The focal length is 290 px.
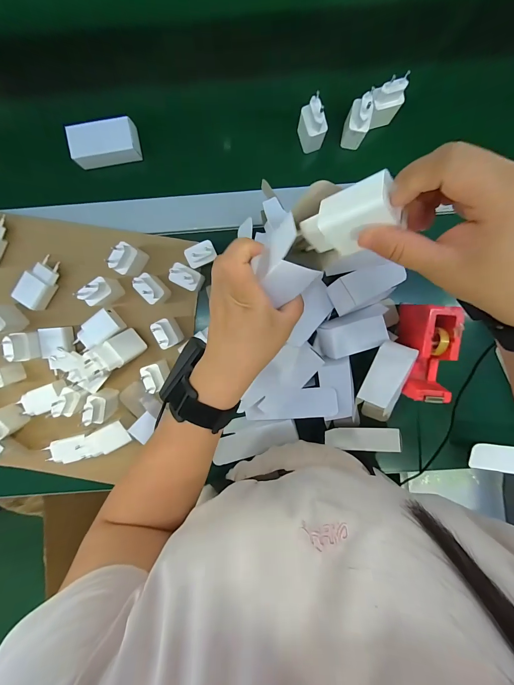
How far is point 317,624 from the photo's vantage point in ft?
0.495

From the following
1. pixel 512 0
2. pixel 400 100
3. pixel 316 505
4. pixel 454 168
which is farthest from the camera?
pixel 512 0

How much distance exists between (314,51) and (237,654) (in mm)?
948

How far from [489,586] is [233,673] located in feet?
0.445

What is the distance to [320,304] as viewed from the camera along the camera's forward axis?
0.398m

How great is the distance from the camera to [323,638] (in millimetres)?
146

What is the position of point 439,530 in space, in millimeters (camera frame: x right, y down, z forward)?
(113, 117, 180)

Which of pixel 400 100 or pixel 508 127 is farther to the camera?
pixel 508 127

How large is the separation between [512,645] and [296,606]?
0.099 meters

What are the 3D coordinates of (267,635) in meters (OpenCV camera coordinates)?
(0.005, 0.146, 0.145)

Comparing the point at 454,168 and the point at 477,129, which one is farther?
the point at 477,129

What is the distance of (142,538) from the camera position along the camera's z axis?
0.248m

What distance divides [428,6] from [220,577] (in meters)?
0.911

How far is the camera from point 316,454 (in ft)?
1.271

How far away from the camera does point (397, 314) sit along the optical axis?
442 mm

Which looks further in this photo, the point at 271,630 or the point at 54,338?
the point at 54,338

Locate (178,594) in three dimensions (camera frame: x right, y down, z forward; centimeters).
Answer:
(-4.4, 14.3, 16.5)

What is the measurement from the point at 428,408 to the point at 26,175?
2.457 feet

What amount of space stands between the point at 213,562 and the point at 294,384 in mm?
248

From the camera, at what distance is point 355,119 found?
1.255 ft

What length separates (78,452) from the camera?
0.439 metres

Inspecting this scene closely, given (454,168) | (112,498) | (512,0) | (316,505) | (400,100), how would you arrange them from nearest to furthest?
(454,168) → (316,505) → (112,498) → (400,100) → (512,0)

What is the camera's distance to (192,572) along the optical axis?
17.3 centimetres
